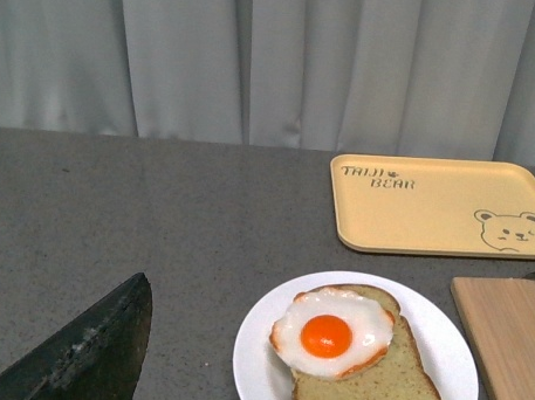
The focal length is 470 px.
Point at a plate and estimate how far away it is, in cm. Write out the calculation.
Position in the image: (262, 379)
Opposite edges: (234, 375), (477, 375)
Apparent size = 477 − 234 = 243 px
Real size ≈ 19.5 cm
Distance from the camera = focal length × real size ÷ apparent size = 470 × 19.5 ÷ 243 = 37.7 cm
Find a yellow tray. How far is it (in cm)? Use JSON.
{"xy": [398, 205], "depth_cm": 63.6}
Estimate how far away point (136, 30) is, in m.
0.660
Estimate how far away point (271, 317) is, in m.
0.416
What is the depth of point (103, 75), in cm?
71.0
